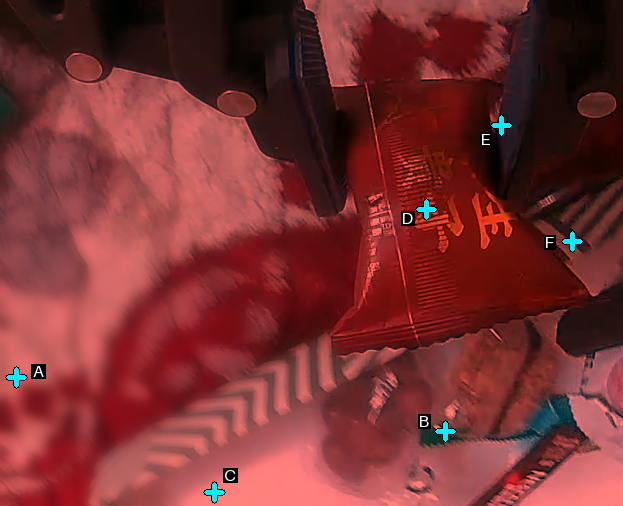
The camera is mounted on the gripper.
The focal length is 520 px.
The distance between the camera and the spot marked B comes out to 19.8 cm.
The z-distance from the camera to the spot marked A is 23.6 cm.
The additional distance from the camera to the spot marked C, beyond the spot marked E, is 15.6 cm.
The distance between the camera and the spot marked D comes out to 9.9 cm.
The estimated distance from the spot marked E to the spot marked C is 23.5 cm.
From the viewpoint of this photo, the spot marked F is 17.2 cm away.
